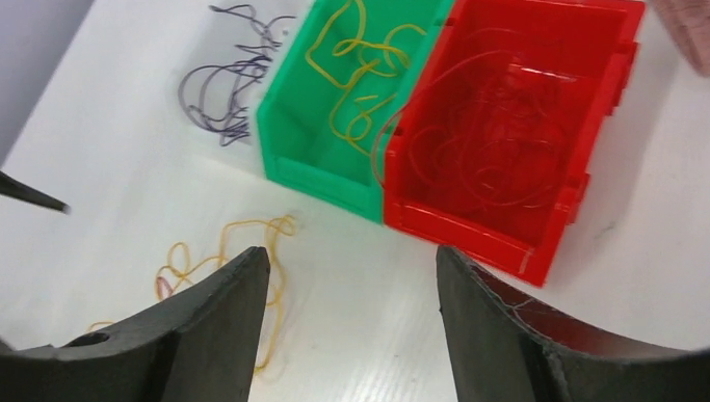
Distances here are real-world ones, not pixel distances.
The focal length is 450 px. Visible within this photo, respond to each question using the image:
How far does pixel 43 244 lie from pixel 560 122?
57.9cm

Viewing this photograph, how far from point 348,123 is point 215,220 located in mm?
163

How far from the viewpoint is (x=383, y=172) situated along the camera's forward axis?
1.023ft

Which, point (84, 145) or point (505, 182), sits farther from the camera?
point (84, 145)

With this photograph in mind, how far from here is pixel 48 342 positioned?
482mm

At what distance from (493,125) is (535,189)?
6.4 centimetres

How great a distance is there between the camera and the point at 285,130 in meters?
0.381

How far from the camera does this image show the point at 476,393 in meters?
0.100

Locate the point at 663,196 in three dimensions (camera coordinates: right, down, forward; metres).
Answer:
(0.207, -0.003, 0.299)

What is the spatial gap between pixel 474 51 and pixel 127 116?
428mm

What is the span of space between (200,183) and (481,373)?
42.2 centimetres

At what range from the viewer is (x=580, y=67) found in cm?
32.9

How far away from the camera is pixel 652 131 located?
0.315 metres

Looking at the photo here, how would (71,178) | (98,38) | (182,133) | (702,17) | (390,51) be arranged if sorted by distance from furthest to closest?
(98,38) → (71,178) → (182,133) → (390,51) → (702,17)

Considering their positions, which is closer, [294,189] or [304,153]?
[294,189]

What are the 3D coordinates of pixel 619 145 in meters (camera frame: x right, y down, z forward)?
(0.189, -0.039, 0.321)

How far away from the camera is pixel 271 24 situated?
1.544ft

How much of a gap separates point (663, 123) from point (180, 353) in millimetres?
352

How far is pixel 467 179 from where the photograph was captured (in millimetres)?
352

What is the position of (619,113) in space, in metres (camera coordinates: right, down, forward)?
(0.194, -0.064, 0.328)

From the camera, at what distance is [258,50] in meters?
0.468

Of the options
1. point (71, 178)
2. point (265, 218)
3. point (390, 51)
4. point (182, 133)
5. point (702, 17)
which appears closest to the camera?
point (702, 17)

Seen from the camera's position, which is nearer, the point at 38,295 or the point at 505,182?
the point at 505,182
